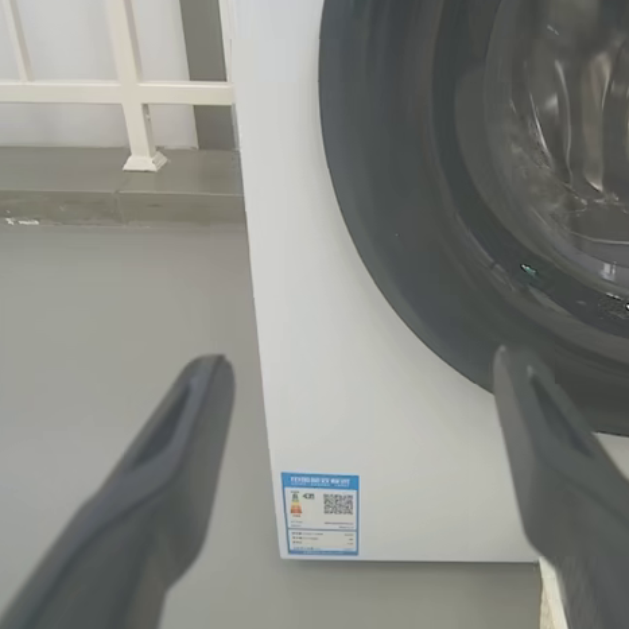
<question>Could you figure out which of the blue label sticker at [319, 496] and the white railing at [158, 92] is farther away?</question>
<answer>the white railing</answer>
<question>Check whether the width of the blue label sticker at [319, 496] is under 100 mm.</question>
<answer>yes</answer>
